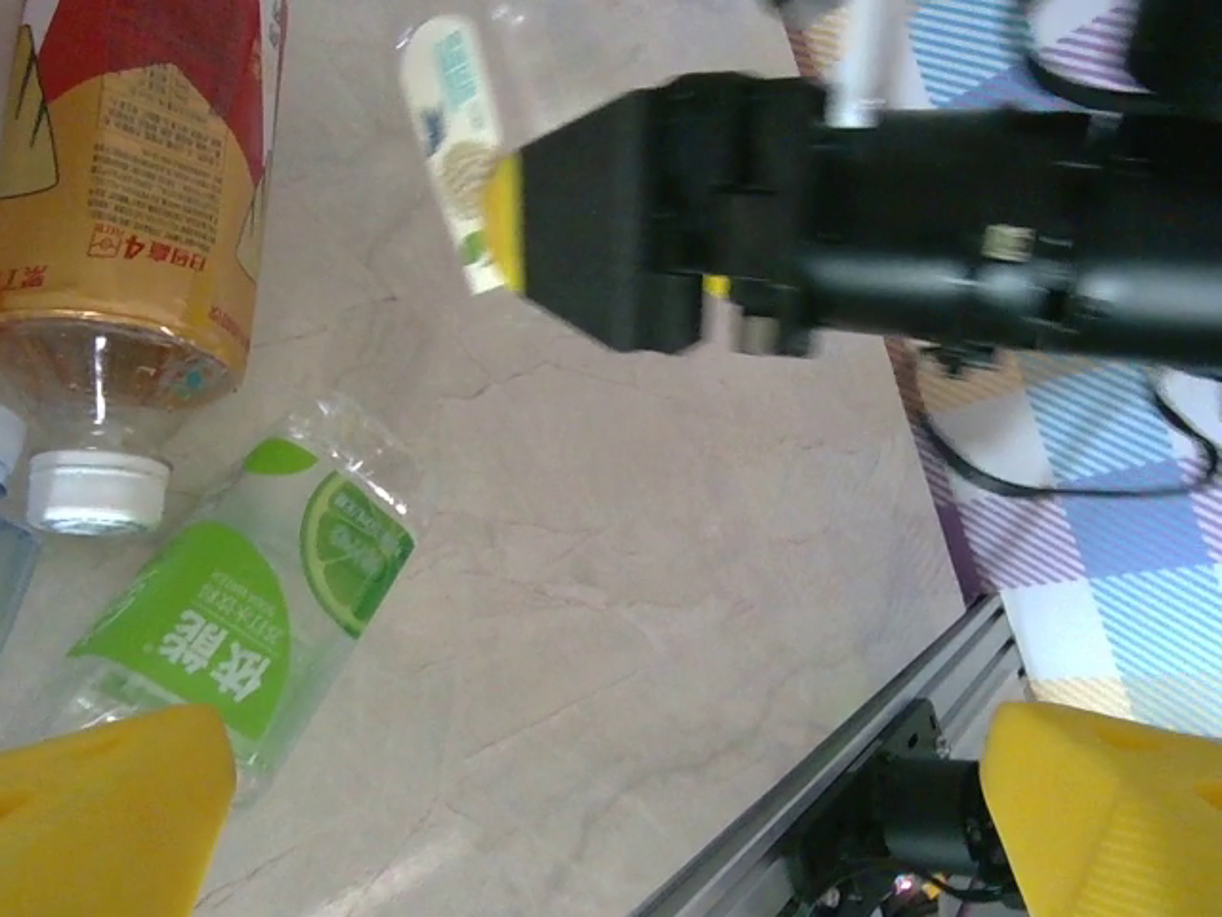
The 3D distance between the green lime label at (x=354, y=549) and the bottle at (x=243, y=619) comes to 3.6 cm.
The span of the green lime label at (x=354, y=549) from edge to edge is 3.2 cm.
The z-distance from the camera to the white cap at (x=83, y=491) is 18.5 cm.
